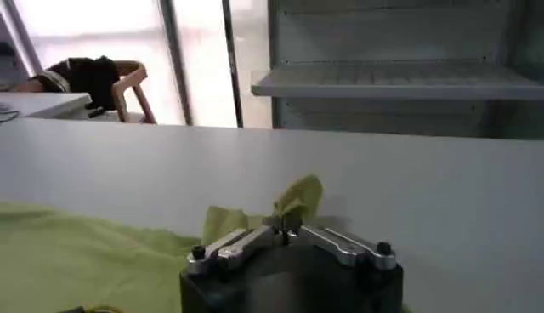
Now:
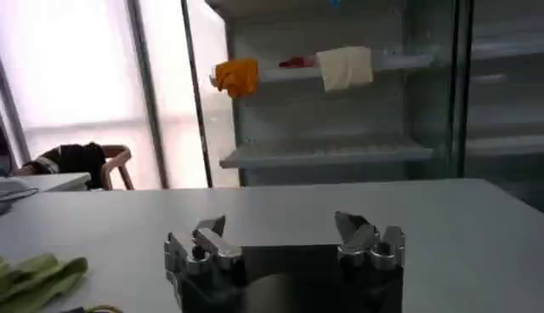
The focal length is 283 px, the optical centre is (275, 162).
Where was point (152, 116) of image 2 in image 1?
[170, 28]
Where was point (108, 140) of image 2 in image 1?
[122, 55]
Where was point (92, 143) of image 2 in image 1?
[103, 57]
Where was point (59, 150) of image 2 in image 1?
[67, 64]
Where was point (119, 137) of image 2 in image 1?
[134, 52]
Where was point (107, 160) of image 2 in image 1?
[120, 78]
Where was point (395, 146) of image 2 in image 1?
[491, 79]
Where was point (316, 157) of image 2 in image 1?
[379, 88]
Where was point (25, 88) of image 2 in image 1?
out of view
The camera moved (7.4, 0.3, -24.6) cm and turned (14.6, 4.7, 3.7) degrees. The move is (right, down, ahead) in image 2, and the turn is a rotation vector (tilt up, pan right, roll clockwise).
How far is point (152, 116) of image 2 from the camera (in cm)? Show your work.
Match in image 1: (170, 28)
Lens distortion: small
Without the rotation = (170, 28) rotated by (-14.6, -4.7, -3.7) degrees = (146, 113)
Shift in x = 146 - 152 = -6 px, too small to triangulate
Depth by eye ≈ 193.6 cm
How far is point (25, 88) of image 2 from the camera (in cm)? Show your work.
Match in image 1: out of view, so can't triangulate
Depth by eye ≈ 210.9 cm
